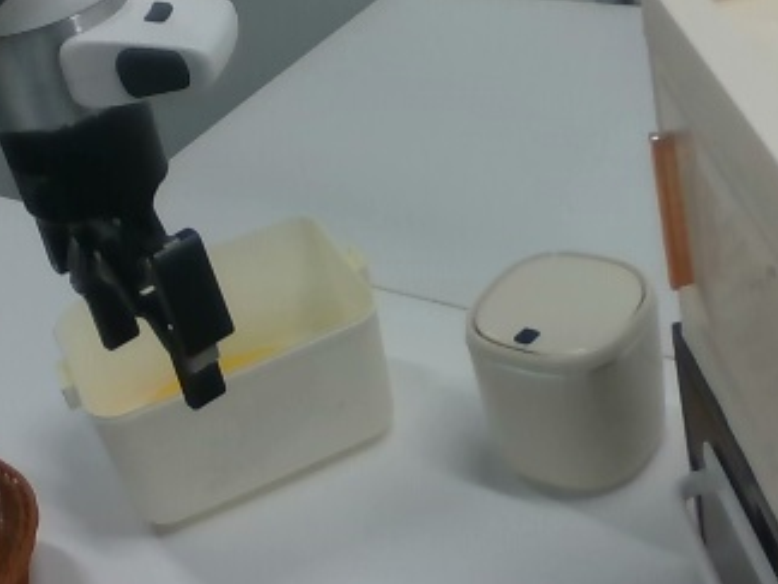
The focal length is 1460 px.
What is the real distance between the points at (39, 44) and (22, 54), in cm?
0.9
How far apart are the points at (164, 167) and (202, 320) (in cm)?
7.9
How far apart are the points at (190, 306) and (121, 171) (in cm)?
7.2
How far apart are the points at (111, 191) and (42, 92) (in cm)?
6.2
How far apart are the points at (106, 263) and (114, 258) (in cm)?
0.4
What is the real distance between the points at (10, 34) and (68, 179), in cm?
7.8
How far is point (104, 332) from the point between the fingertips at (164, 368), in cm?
4.6
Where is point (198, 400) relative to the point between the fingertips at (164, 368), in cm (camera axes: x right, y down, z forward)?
2.3, 1.3, -4.4
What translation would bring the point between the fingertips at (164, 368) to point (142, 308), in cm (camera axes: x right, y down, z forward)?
-0.2, -3.5, -6.9
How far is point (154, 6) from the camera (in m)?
0.678
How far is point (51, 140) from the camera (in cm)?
68.6
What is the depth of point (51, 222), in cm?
70.6
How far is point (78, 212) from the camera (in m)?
0.698
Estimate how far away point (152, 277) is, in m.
0.696
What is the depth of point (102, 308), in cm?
80.7
